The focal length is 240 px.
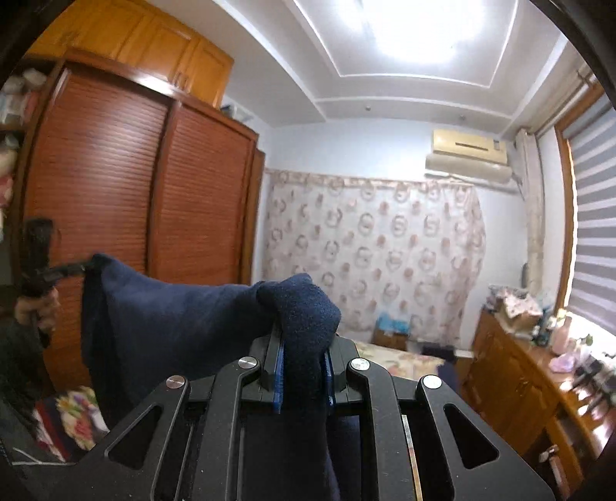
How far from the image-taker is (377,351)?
1.418m

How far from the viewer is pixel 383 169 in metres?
2.020

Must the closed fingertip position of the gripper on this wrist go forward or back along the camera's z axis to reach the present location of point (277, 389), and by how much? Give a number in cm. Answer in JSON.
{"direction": "back", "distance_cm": 6.2}

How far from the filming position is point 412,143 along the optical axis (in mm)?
1885

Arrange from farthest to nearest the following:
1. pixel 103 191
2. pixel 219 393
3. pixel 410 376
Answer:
pixel 410 376 > pixel 103 191 > pixel 219 393

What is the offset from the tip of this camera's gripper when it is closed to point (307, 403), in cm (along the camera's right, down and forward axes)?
(0.1, 2.4, -4.6)

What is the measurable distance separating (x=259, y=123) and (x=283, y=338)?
8.814ft

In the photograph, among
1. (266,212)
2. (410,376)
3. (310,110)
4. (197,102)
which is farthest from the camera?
(266,212)

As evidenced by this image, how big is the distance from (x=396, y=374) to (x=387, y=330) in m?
0.776

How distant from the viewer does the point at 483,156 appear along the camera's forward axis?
1.467 metres

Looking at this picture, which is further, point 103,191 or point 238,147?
point 238,147

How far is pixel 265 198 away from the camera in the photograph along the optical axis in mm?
2512

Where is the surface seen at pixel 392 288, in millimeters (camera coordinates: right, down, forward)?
(836, 297, 2039)

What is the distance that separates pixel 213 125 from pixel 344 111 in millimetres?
1449

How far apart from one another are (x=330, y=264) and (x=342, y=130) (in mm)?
1369

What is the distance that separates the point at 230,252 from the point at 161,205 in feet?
2.034

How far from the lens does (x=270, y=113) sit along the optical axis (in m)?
2.156

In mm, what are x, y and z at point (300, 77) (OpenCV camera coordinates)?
(-5, -1495, 1593)

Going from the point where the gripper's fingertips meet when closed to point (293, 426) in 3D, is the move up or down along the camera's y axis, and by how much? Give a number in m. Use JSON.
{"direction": "down", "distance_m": 0.038}

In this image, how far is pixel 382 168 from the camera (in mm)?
2026

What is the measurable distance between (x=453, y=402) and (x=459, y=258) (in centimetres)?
216.4

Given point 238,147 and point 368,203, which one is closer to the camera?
point 238,147

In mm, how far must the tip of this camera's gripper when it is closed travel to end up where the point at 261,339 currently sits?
41

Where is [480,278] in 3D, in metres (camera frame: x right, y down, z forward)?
(1.611, 0.206, 1.678)

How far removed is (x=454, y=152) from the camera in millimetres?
1590

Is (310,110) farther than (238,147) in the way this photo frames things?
Yes

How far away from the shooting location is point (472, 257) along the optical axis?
169.6 cm
